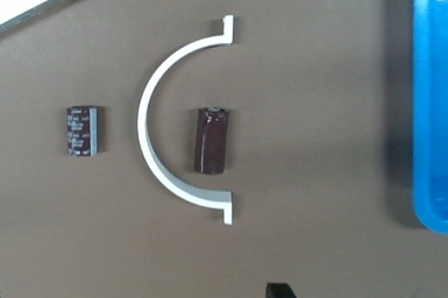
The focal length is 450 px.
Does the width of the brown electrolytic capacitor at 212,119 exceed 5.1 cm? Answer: No
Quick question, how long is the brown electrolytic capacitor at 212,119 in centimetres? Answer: The estimated length of the brown electrolytic capacitor at 212,119 is 6.3 cm.
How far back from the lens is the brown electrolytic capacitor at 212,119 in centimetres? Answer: The distance between the lens and the brown electrolytic capacitor at 212,119 is 42.1 cm.
